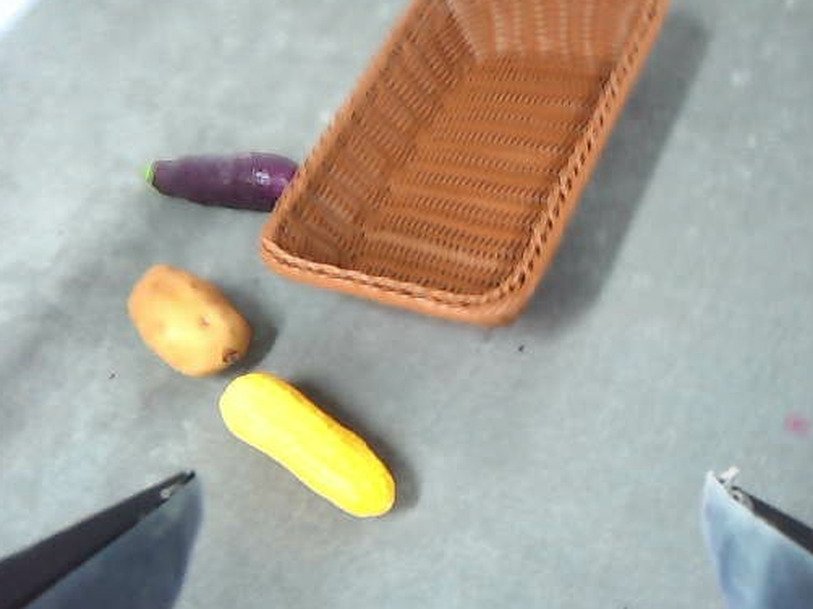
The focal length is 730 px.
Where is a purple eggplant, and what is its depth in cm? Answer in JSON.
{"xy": [246, 182], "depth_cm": 53.5}
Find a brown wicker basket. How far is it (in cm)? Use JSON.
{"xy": [433, 200], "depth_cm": 51.8}
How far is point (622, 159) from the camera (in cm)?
49.8
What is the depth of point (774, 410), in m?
0.386
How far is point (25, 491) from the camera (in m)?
0.495
